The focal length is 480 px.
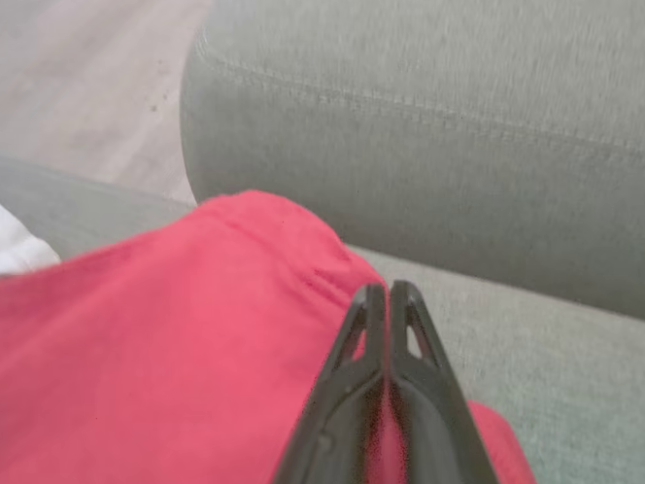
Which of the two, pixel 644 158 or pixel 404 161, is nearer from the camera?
pixel 644 158

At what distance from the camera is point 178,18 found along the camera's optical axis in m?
0.981

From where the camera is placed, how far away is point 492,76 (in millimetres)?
268

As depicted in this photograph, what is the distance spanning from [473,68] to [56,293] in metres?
0.235

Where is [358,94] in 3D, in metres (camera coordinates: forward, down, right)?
(0.292, -0.089, 0.023)

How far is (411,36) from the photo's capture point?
11.32 inches

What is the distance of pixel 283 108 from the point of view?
315 mm

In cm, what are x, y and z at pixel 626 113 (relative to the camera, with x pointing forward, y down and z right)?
(24.4, -7.0, 16.4)

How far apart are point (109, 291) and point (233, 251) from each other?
0.041 meters

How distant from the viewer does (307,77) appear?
0.992ft

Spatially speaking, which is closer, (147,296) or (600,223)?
(147,296)

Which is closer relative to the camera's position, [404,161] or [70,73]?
[404,161]

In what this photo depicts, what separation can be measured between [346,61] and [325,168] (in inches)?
2.64

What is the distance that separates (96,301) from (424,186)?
7.86 inches

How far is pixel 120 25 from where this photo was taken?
38.84 inches

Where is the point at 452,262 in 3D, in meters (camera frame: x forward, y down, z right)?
(0.313, 0.014, 0.087)

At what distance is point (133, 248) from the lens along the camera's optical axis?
17.5 centimetres

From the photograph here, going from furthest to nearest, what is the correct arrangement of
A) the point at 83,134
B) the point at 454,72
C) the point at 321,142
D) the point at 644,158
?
the point at 83,134 → the point at 321,142 → the point at 454,72 → the point at 644,158

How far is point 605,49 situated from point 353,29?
0.487ft

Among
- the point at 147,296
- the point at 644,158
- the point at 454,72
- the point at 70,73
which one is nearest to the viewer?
the point at 147,296

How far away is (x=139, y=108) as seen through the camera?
83.9 cm

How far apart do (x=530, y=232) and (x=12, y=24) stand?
113.5cm

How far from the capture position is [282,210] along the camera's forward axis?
0.180m
